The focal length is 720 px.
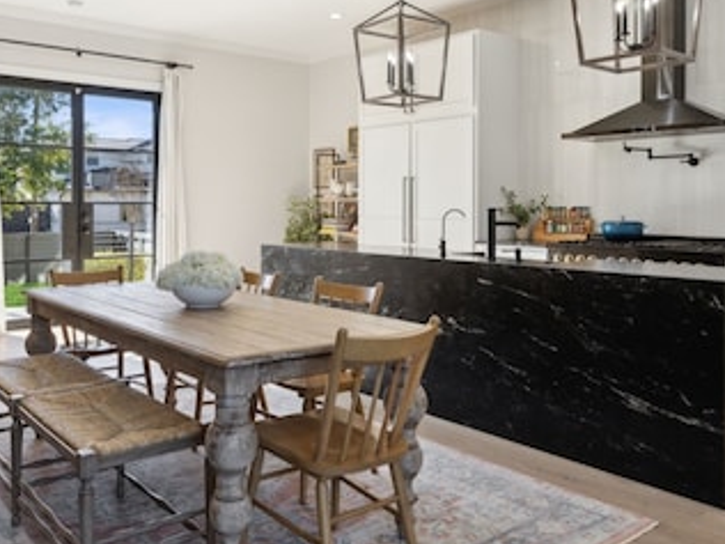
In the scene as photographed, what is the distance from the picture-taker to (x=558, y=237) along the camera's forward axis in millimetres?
5419

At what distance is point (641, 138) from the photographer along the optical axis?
5371 mm

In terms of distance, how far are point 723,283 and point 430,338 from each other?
55.5 inches

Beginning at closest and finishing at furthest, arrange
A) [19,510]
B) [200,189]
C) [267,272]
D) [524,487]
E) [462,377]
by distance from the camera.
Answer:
[19,510] → [524,487] → [462,377] → [267,272] → [200,189]

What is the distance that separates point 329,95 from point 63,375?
5.71m

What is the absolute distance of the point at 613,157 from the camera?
18.2 feet

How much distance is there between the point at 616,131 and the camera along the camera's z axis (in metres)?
4.96

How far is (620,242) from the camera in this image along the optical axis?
5276 mm

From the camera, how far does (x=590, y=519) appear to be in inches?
110

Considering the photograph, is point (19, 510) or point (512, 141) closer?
point (19, 510)

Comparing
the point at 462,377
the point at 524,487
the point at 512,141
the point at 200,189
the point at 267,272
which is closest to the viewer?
the point at 524,487

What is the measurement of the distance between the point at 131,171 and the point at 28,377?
4385 mm

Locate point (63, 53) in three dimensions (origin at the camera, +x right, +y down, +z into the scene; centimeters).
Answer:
(-271, -197, 617)

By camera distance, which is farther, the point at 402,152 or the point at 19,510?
the point at 402,152

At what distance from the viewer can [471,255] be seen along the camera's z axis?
4.04 meters

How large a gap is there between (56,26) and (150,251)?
2.27 meters

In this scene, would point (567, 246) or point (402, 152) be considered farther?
point (402, 152)

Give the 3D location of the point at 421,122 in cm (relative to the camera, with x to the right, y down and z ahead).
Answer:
(47, -127, 608)

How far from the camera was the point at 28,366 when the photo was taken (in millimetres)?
2925

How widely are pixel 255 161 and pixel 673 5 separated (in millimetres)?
4275

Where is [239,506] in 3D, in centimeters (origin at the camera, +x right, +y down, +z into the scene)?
(-36, 66, 210)

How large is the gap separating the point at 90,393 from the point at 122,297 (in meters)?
0.68

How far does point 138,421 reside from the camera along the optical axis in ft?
7.53
